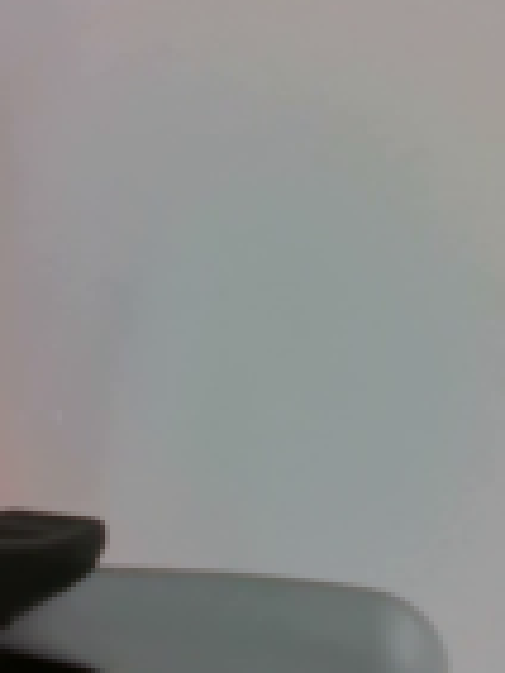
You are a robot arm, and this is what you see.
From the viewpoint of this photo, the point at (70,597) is five inches away.
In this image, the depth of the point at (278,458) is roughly twelve inches.
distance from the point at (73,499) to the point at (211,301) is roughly four inches
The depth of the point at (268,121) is fifteen inches.
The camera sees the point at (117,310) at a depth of fourteen inches.
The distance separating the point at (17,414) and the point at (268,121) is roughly eight inches.
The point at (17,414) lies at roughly thirteen inches from the camera.
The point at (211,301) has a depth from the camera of fourteen inches.
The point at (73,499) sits twelve inches from the camera.
